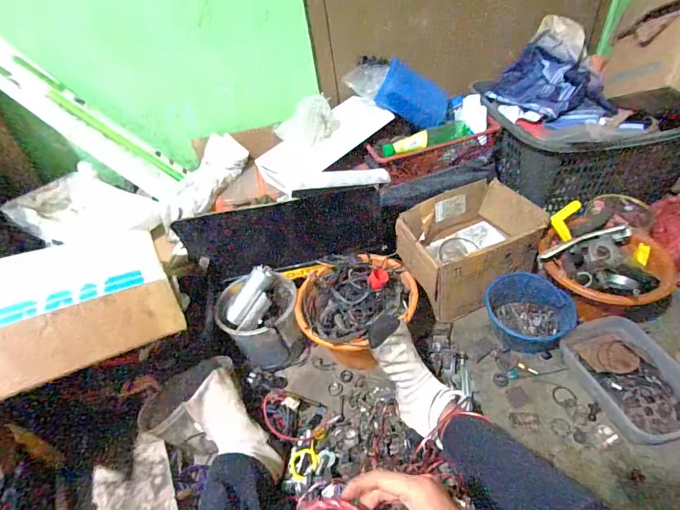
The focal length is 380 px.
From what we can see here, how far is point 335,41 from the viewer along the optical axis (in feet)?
3.257

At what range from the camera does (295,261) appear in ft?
2.971

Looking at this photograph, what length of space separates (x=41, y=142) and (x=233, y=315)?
60.6cm

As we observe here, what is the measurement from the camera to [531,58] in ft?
3.405

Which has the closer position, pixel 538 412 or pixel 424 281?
pixel 538 412

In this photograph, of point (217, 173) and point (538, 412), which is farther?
point (217, 173)

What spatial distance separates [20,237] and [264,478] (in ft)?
2.496

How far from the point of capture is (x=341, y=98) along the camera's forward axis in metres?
1.070

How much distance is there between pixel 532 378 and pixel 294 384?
20.33 inches

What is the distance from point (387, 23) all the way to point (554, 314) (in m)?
0.844

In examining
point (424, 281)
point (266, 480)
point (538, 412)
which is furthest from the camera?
point (424, 281)

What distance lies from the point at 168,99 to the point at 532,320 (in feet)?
3.336

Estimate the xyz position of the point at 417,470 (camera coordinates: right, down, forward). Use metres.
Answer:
(0.140, 0.382, 0.673)

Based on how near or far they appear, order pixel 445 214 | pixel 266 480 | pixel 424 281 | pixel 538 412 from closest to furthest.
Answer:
pixel 266 480 < pixel 538 412 < pixel 424 281 < pixel 445 214

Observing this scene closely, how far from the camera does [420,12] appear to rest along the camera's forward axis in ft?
3.292

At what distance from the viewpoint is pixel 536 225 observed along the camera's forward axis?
0.833 meters

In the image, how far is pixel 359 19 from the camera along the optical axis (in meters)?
0.977

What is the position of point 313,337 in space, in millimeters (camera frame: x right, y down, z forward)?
(-48, 160, 754)

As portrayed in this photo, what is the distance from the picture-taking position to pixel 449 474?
0.676m

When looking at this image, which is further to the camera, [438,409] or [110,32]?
[110,32]

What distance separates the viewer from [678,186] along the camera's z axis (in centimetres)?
90.0

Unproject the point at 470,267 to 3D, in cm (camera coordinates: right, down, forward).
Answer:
(28.4, 2.7, 80.6)

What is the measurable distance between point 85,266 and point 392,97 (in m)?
0.738
